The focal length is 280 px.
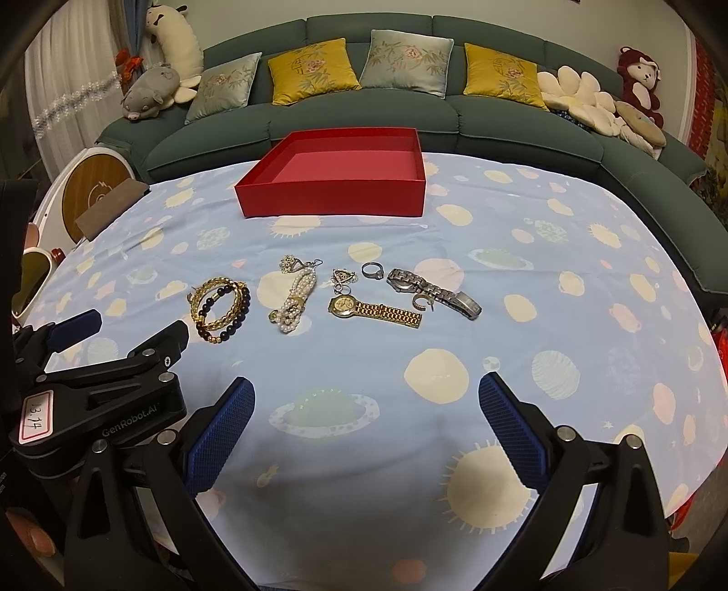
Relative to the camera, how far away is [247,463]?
0.153m

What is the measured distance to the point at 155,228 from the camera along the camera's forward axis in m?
0.359

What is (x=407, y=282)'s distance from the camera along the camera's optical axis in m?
0.254

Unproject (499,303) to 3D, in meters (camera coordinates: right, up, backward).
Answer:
(0.123, -0.008, -0.234)

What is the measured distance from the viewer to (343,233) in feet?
1.009

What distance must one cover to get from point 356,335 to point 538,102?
1.429 meters

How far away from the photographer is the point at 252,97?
44.83 inches

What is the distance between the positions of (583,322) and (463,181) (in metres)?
0.279

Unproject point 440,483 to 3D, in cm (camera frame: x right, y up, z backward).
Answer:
(4.7, -11.8, -14.1)

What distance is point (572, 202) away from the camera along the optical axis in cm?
36.0

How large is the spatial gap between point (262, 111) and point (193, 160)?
36.7cm

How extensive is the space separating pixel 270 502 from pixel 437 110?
1.122 m

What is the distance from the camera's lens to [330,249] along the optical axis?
293 millimetres

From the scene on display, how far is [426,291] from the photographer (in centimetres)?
24.8

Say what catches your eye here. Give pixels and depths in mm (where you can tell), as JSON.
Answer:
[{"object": "ring", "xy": [372, 270]}, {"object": "silver watch", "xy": [432, 291], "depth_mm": 247}, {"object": "gold watch", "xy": [373, 310], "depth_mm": 236}, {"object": "pearl bracelet", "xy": [296, 299]}, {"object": "empty red box", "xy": [331, 195], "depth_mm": 316}, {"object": "dark bead bracelet", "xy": [220, 309]}]

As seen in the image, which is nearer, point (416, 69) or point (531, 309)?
point (531, 309)

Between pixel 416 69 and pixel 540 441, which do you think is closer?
pixel 540 441

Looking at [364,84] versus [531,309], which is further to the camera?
[364,84]
